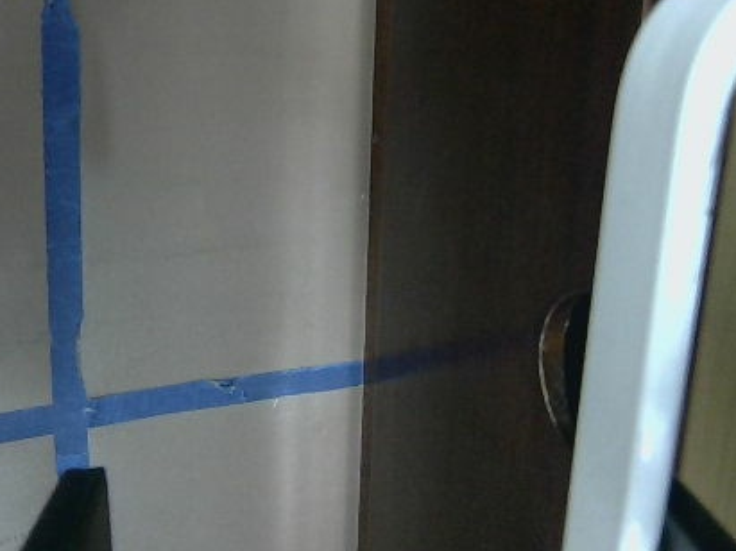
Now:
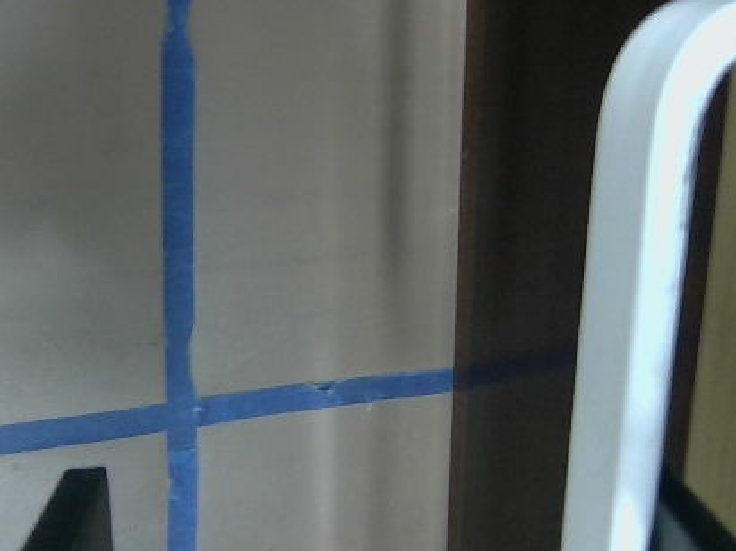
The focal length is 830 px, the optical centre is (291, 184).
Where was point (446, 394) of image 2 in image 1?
[356, 389]
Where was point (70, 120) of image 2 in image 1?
out of view
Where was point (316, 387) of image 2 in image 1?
[217, 384]
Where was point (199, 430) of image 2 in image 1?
[90, 431]
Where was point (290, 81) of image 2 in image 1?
[186, 59]
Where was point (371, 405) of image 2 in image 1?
[277, 401]
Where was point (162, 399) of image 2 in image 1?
[48, 400]
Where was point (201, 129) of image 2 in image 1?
[87, 110]
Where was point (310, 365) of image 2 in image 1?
[211, 361]
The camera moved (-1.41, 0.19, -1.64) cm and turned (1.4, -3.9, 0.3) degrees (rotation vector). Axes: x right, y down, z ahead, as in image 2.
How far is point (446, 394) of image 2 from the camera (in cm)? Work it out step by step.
In image 1: (356, 389)
Lens distortion: small
Corrected for the turn = (356, 389) rotated by (-1.4, 3.9, -0.3) degrees = (415, 412)
Disparity in x = 415 - 446 = -31 px
Pixels from centre = 415 - 291 = 124 px
Depth = (focal length * move right - pixels from centre * move ahead) / disparity = (830 * (-1.41) - 124 * (-1.64)) / (-31) = (-1170.3 - (-203.36)) / (-31) = -966.94 / (-31) = 31.2 cm
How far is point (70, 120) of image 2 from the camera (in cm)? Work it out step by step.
In image 1: out of view, so can't triangulate
Depth ~ 24.5 cm
